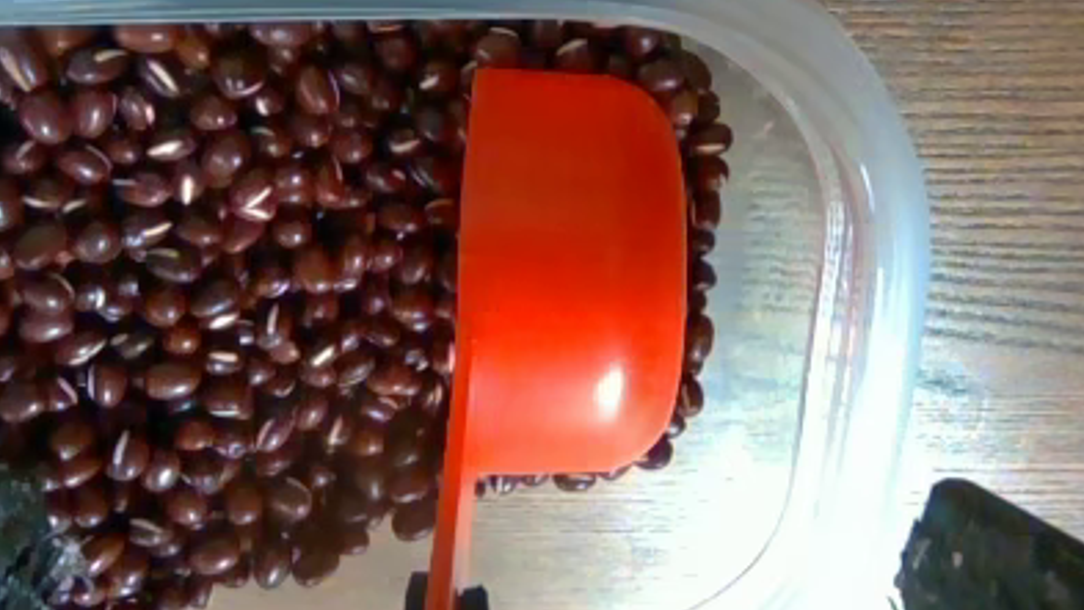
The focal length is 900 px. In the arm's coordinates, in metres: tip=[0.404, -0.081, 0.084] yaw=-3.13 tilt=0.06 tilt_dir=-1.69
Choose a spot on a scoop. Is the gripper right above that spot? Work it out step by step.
Scoop: pixel (569, 235)
Going straight down, the gripper lands at: (490, 401)
Offset right in the image ≈ 0.010 m
Offset up in the image ≈ 0.020 m
Image right, in the arm's axes = (cos(yaw), sin(yaw)) = (cos(-3.13), sin(-3.13)) = (-1.000, -0.012)
Image up, in the arm's axes = (-sin(yaw), cos(yaw)) = (0.012, -1.000)
Move = offset right × image right + offset up × image up = 0.010 × (-1.000, -0.012) + 0.020 × (0.012, -1.000) = (-0.010, -0.020) m
New position = tip + move = (0.404, -0.081) + (-0.010, -0.020) = (0.394, -0.101) m
Length of the move = √((-0.010)² + (-0.020)²) = 0.022 m
Lined up (within 0.02 m)? 0.022 ≥ 0.02, so no
